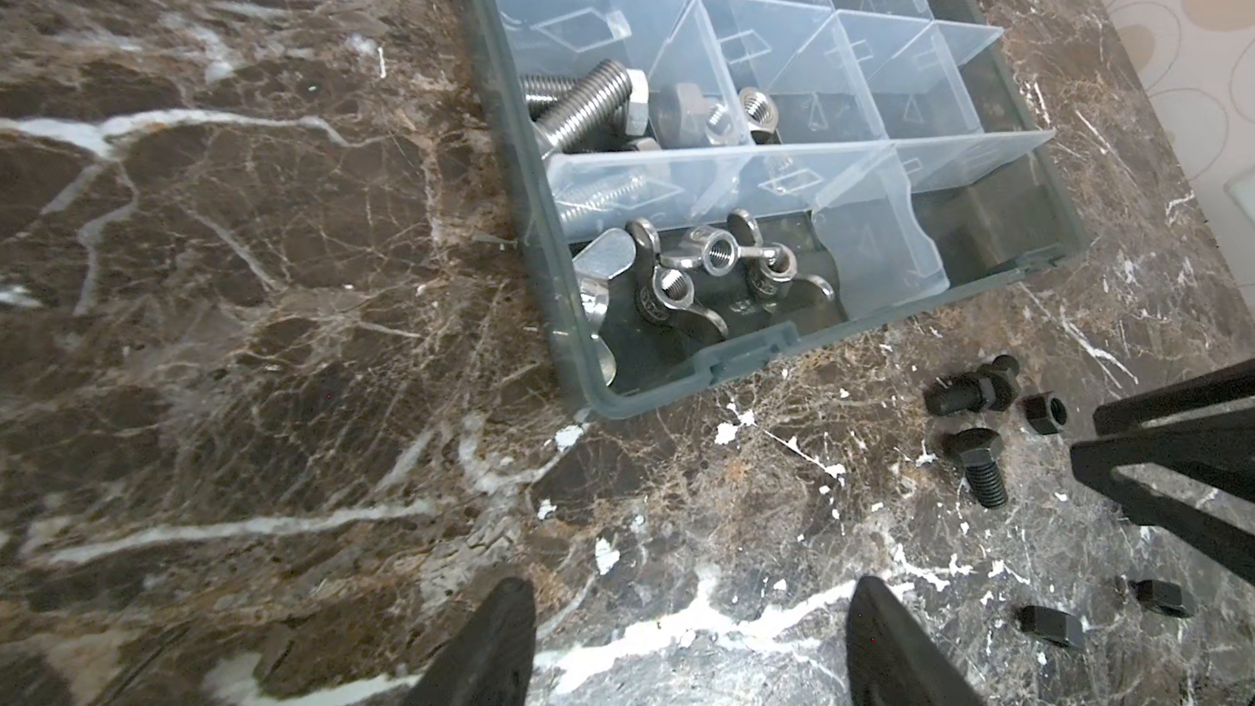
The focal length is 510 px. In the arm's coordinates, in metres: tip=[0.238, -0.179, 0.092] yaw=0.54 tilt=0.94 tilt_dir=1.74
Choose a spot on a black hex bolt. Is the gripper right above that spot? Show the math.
Black hex bolt: pixel (975, 447)
Spot straight below the gripper: (575, 577)
Error right in the picture ≈ 0.186 m
Error up in the picture ≈ 0.047 m
Picture right, in the arm's axes = (cos(yaw), sin(yaw)) = (cos(0.54), sin(0.54)) = (0.858, 0.514)
Picture up, in the arm's axes = (-sin(yaw), cos(yaw)) = (-0.514, 0.858)
Move = error right × picture right + error up × picture up = 0.186 × (0.858, 0.514) + 0.047 × (-0.514, 0.858) = (0.135, 0.136) m
New position = tip + move = (0.238, -0.179) + (0.135, 0.136) = (0.373, -0.043) m
Length of the move = √(0.135² + 0.136²) = 0.192 m
Lined up (within 0.02 m)? 0.192 ≥ 0.02, so no
